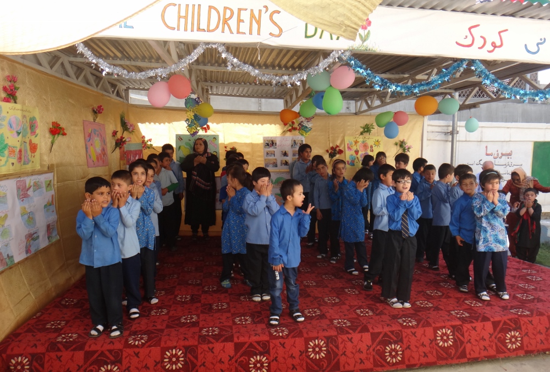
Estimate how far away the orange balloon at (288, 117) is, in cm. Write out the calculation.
Edge pixels: (281, 121), (297, 112)
Actual size ≈ 30.7 cm
Size in the image = √((297 − 281)² + (121 − 112)²) = 18 px
Focal length ≈ 330 px
Distance = focal length × actual size / size in the image = 330 × 30.7 / 18 = 562.8 cm
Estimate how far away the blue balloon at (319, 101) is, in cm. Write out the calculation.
Edge pixels: (321, 91), (320, 109)
Actual size ≈ 25.2 cm
Size in the image = √((321 − 320)² + (109 − 91)²) = 18 px
Distance = focal length × actual size / size in the image = 330 × 25.2 / 18 = 462.0 cm
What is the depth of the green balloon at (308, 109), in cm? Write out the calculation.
Edge pixels: (300, 114), (315, 106)
Actual size ≈ 26.2 cm
Size in the image = √((315 − 300)² + (114 − 106)²) = 17 px
Distance = focal length × actual size / size in the image = 330 × 26.2 / 17 = 508.6 cm
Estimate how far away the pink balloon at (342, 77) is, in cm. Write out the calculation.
Edge pixels: (330, 77), (355, 77)
Actual size ≈ 26.2 cm
Size in the image = 355 − 330 = 25 px
Distance = focal length × actual size / size in the image = 330 × 26.2 / 25 = 345.8 cm
